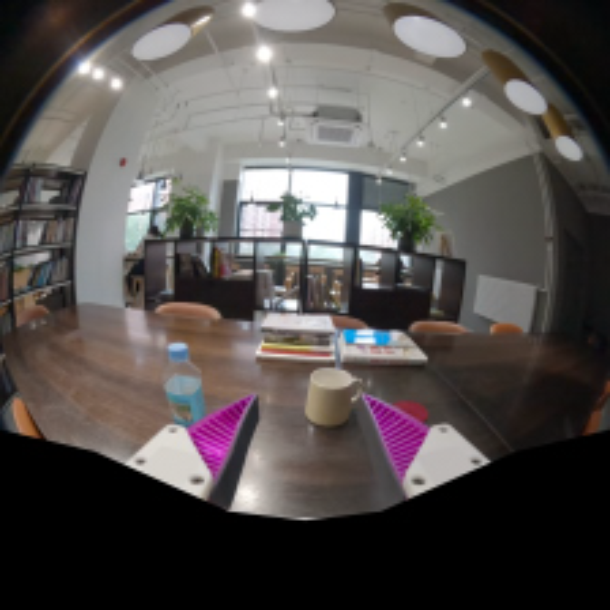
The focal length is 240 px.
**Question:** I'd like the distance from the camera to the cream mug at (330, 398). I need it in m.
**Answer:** 0.395

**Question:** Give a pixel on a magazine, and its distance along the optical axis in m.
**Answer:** (379, 344), 0.782 metres

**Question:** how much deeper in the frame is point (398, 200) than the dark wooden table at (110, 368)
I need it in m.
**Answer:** 5.468

